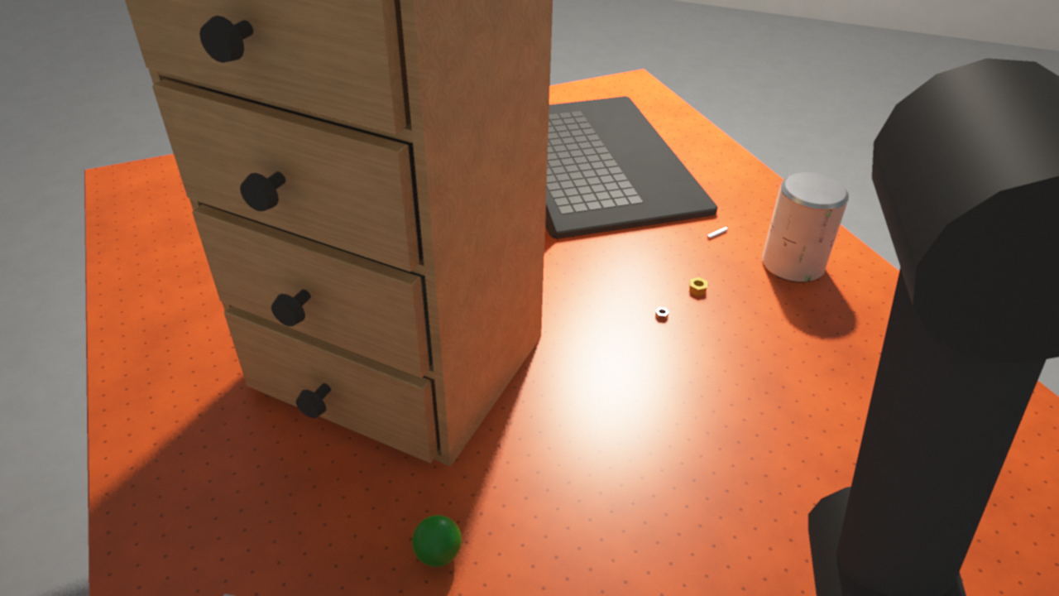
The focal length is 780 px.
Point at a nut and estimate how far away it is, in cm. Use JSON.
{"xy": [697, 286], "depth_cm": 89.9}
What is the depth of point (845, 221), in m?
2.31
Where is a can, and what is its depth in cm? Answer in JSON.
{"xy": [804, 226], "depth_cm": 87.0}
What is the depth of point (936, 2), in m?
3.33
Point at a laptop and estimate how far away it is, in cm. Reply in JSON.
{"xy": [614, 171], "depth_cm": 108.3}
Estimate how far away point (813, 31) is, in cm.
342.4
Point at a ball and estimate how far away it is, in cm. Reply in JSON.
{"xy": [436, 540], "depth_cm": 61.3}
